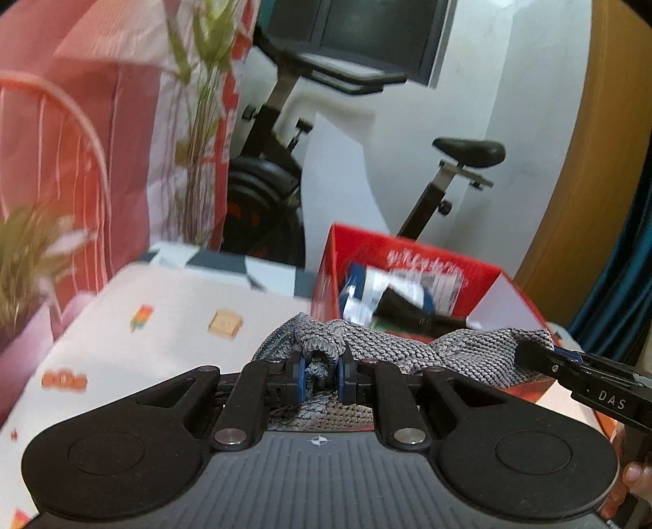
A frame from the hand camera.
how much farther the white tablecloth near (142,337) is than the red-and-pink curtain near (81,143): 8.2 cm.
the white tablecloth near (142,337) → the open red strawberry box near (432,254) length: 42.4 cm.
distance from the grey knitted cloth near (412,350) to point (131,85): 43.9 cm.
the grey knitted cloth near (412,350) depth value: 15.3 cm.
